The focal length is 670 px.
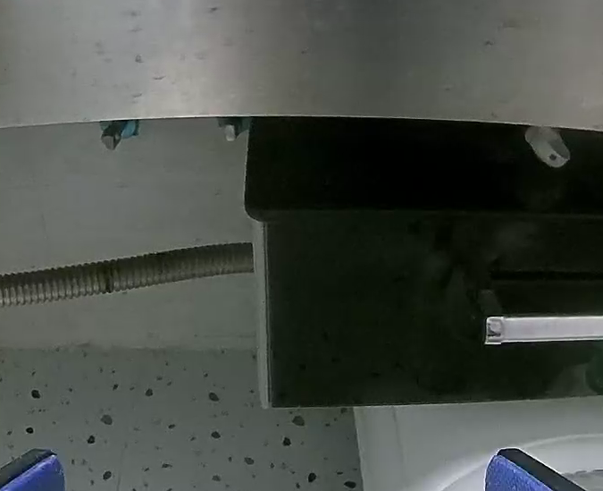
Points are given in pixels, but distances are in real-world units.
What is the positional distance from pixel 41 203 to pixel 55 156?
0.087 metres

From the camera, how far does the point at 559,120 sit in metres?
0.300

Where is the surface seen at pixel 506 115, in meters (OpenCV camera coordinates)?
(0.096, -0.062, 0.299)

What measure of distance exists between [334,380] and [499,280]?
0.150 metres

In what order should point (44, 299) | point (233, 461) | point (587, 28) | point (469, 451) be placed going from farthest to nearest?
point (233, 461) → point (44, 299) → point (469, 451) → point (587, 28)

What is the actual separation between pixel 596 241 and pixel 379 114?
8.98 inches

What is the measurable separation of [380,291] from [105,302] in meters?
0.701

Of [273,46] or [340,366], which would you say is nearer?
[273,46]

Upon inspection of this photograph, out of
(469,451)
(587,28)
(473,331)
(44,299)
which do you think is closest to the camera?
(587,28)

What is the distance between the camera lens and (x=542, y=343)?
0.494m

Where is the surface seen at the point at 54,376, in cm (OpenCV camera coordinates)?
(-42.0, 21.8, 106.0)

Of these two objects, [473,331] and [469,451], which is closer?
[473,331]

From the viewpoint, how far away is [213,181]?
0.907m

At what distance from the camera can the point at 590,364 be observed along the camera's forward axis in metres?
0.513

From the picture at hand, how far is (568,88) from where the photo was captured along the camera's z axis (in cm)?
28.9

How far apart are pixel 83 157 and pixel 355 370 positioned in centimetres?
54.4

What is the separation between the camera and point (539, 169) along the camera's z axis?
464mm

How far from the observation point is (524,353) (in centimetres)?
49.9

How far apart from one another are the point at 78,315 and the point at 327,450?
46.3cm

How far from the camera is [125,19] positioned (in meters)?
0.262

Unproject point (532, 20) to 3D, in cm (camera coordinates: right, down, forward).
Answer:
(10.0, -9.9, 26.7)

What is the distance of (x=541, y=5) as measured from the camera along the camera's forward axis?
10.30 inches

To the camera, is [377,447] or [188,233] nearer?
[377,447]
